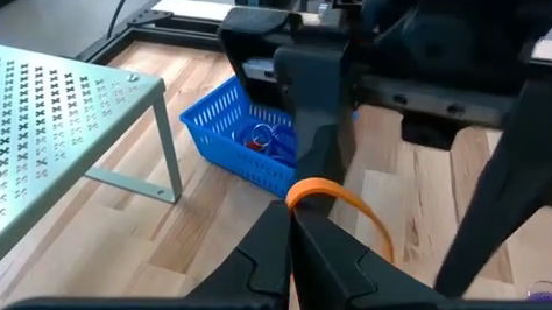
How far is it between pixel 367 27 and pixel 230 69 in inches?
17.05

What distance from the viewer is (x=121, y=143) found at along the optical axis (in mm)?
439

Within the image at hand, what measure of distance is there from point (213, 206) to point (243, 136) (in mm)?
88

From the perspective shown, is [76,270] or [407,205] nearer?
[76,270]

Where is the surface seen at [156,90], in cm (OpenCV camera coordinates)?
(-9.3, -5.1, 29.0)

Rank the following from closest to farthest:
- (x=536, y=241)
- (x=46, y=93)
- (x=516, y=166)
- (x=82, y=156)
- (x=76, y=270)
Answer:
(x=516, y=166)
(x=82, y=156)
(x=46, y=93)
(x=76, y=270)
(x=536, y=241)

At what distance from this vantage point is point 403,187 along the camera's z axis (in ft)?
1.302

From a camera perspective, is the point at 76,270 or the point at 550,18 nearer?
the point at 550,18

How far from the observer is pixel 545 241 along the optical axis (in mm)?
351

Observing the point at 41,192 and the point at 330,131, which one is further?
the point at 41,192

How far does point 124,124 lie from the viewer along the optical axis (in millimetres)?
262

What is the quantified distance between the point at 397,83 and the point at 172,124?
362mm

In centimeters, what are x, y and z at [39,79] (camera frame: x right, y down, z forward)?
(-19.1, -6.1, 29.1)

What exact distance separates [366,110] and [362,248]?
43.5 cm

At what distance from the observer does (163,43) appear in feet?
2.048

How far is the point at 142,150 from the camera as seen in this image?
1.414 feet

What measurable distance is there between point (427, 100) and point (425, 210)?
0.835 feet

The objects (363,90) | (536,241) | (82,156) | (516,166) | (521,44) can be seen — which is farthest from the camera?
(536,241)

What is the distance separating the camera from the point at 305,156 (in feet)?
0.455

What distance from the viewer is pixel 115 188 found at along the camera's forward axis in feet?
1.272

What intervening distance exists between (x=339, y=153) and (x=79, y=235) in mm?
295

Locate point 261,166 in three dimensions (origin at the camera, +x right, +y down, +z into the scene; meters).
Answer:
(-0.014, 0.010, 0.358)

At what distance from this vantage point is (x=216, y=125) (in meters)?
0.433
